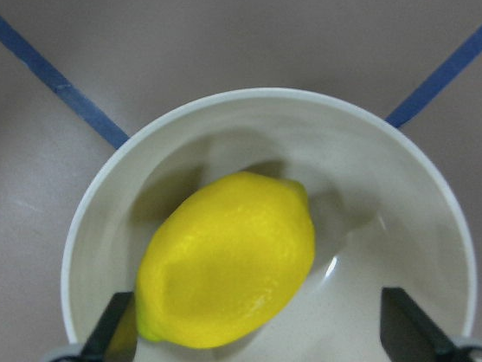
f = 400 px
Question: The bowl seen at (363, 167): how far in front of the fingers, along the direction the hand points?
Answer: 2.7 centimetres from the fingertips.

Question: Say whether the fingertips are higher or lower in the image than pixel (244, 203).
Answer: The fingertips are lower in the image.

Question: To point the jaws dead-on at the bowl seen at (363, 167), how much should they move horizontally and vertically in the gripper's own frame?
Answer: Aligning the claw with the bowl seen at (363, 167) in the tool frame takes 5.0 centimetres right and 4.9 centimetres up.

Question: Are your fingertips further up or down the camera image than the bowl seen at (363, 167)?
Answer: In the camera image, the fingertips appear further down.

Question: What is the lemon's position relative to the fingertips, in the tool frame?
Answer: Go 1.2 centimetres left, 1.3 centimetres up and 0.6 centimetres forward.

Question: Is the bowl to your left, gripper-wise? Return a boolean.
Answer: False

